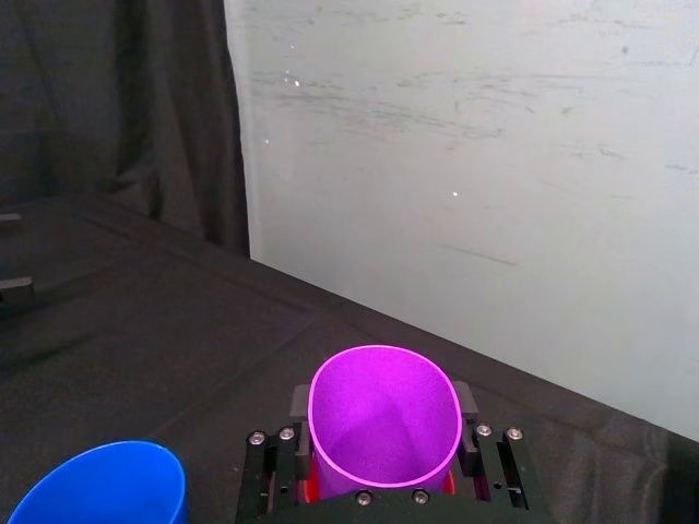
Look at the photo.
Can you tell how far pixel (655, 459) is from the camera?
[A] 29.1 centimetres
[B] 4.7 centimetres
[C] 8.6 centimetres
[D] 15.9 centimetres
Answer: A
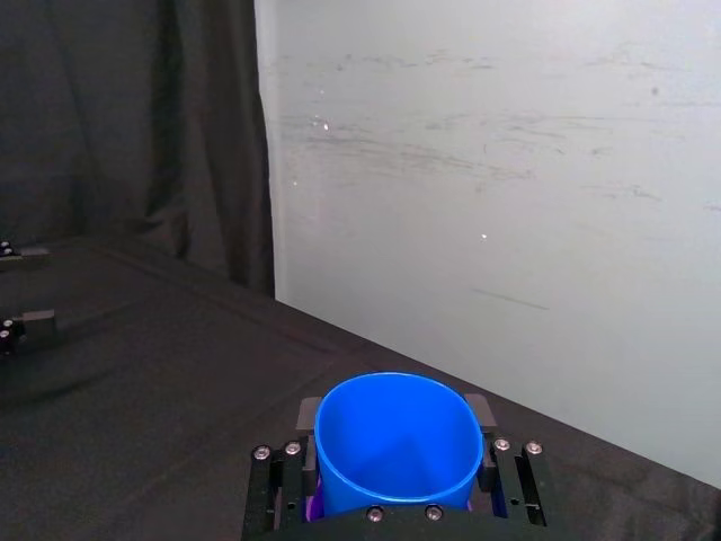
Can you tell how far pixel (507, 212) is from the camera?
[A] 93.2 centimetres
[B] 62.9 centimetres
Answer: B
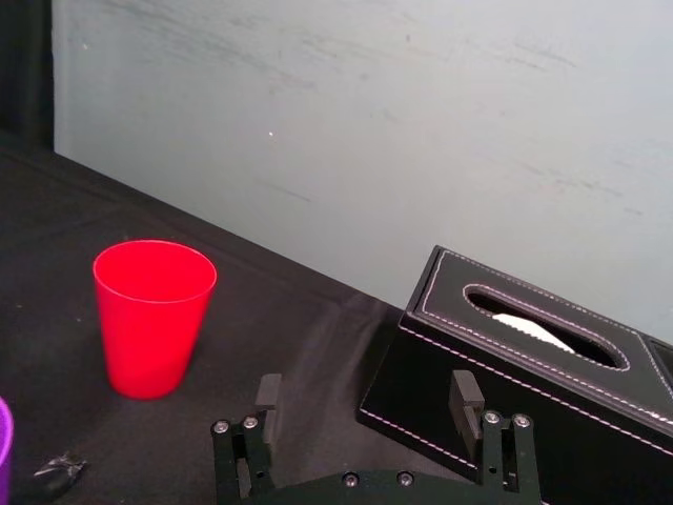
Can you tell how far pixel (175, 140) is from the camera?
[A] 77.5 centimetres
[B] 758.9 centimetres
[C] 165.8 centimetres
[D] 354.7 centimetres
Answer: A
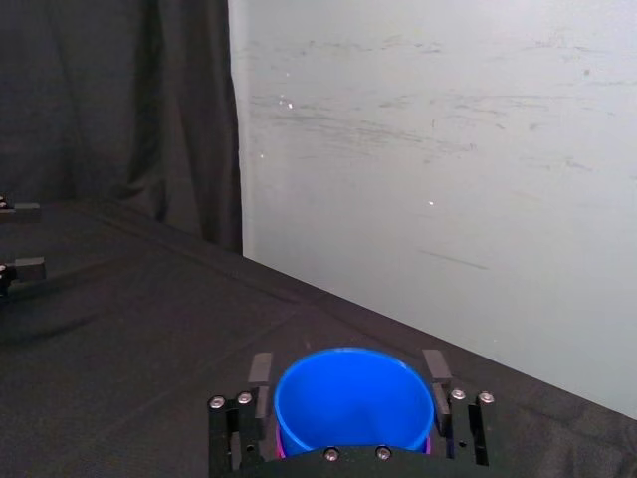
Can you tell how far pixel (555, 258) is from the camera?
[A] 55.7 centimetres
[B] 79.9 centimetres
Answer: A
